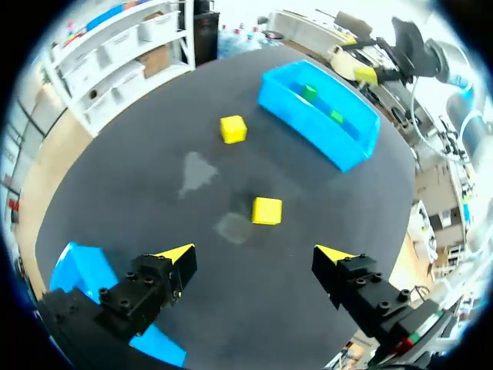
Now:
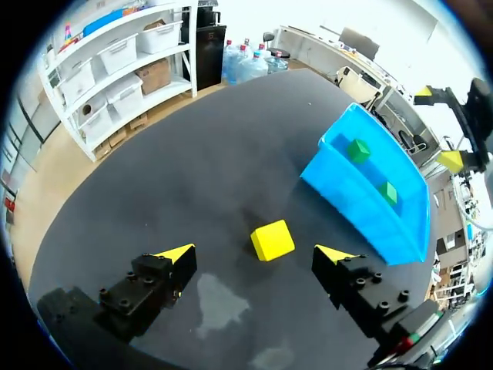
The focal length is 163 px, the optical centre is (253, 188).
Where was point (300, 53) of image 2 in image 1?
[296, 35]
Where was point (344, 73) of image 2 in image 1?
[334, 52]
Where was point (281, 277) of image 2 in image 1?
[240, 154]
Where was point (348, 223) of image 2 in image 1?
[296, 132]
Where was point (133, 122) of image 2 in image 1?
[136, 103]
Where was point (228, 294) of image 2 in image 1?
[204, 163]
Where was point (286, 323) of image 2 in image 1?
[244, 189]
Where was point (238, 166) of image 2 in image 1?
[218, 100]
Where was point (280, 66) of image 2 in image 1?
[272, 47]
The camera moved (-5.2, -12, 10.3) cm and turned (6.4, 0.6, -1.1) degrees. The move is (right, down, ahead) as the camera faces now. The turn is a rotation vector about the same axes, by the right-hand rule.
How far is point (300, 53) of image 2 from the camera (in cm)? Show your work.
Match in image 1: (296, 35)
Lens distortion: too large to triangulate
Depth by eye ≈ 214.0 cm
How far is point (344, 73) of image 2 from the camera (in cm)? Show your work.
Match in image 1: (334, 52)
Lens distortion: too large to triangulate
Depth by eye ≈ 115.1 cm
